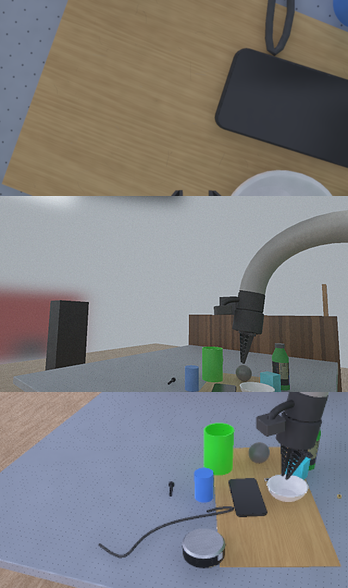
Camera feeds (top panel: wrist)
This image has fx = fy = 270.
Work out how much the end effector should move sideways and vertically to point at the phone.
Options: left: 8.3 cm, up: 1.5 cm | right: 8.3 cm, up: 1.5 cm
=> right: 8.3 cm, up: 1.5 cm
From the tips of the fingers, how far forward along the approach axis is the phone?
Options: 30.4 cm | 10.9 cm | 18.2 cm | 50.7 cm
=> 10.9 cm
